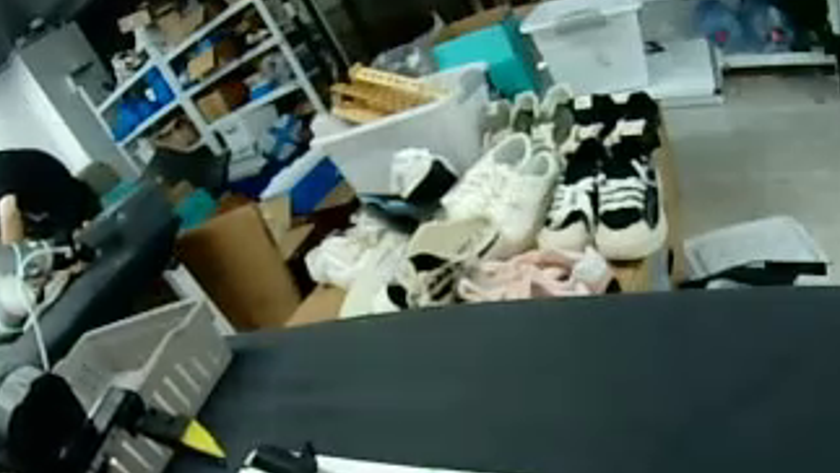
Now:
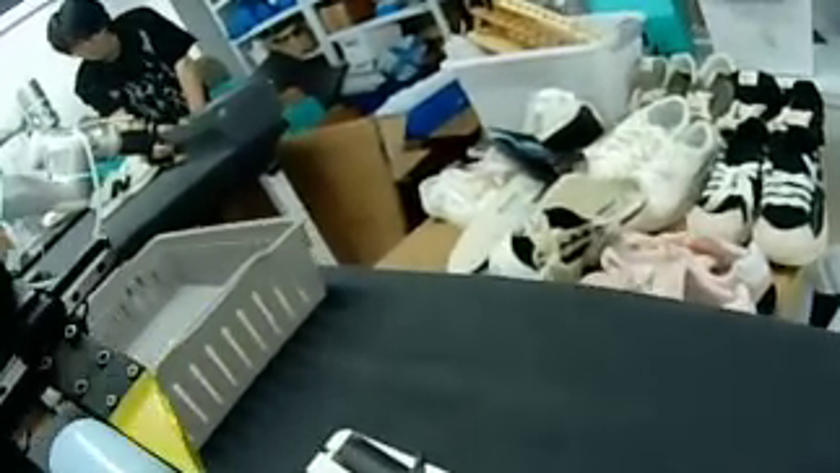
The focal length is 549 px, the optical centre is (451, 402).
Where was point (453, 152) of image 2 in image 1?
[334, 221]
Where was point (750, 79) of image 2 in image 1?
[584, 103]
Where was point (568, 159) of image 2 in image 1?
[429, 210]
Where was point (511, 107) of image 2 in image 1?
[376, 172]
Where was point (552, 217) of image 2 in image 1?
[417, 262]
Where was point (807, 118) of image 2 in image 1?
[640, 126]
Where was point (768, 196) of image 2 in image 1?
[604, 203]
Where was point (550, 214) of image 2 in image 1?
[414, 260]
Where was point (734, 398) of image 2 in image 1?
[538, 358]
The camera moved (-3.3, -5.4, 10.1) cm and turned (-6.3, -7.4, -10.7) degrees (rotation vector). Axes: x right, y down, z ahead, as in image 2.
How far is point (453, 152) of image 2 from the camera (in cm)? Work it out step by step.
Match in image 1: (334, 221)
Lens distortion: too large to triangulate
Estimated depth ≈ 188.3 cm
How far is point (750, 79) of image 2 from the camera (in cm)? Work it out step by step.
Match in image 1: (584, 103)
Lens distortion: too large to triangulate
Estimated depth ≈ 78.3 cm
